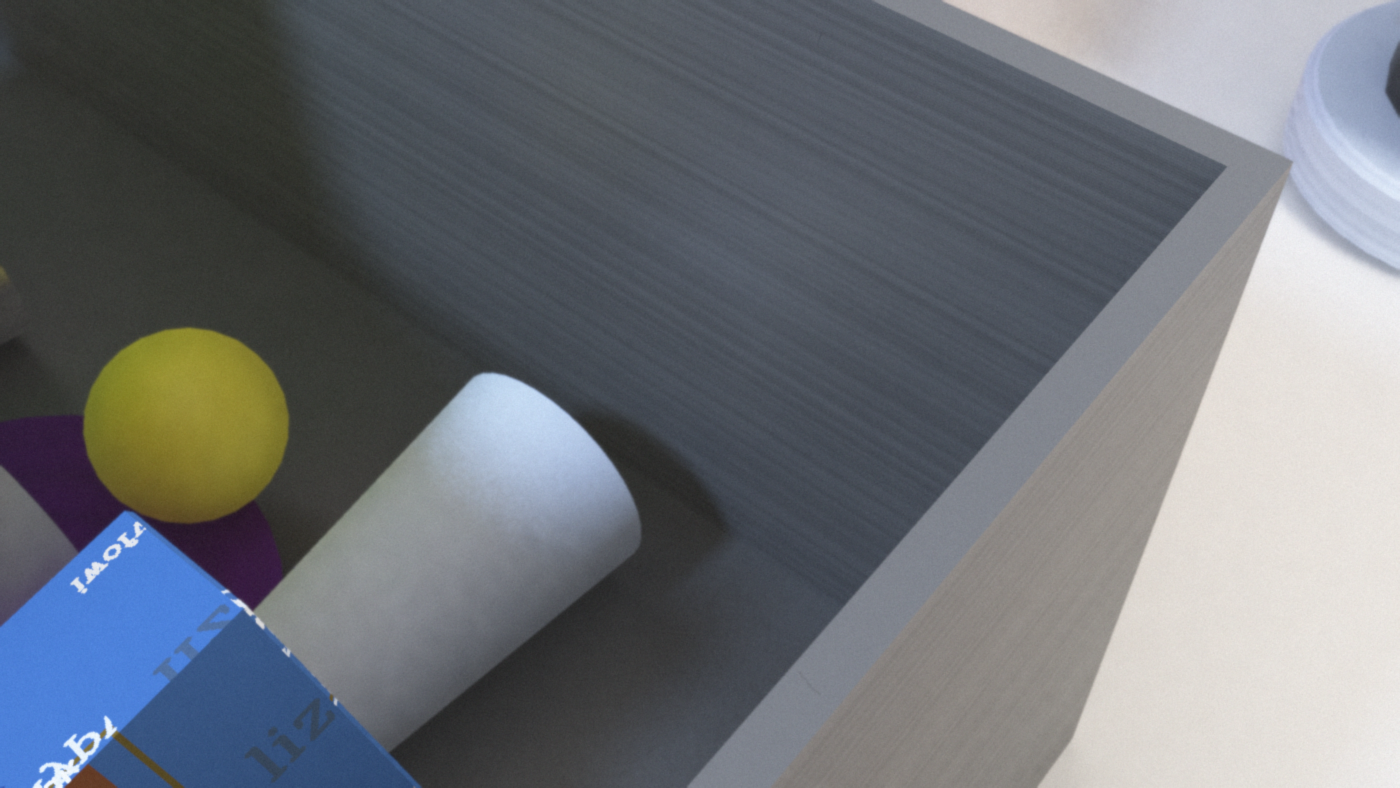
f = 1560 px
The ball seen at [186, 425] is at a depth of 42.9 cm.
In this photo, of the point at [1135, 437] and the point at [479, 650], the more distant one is the point at [479, 650].
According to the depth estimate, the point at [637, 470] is 50.0 cm from the camera.
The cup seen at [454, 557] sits 40.9 cm from the camera.
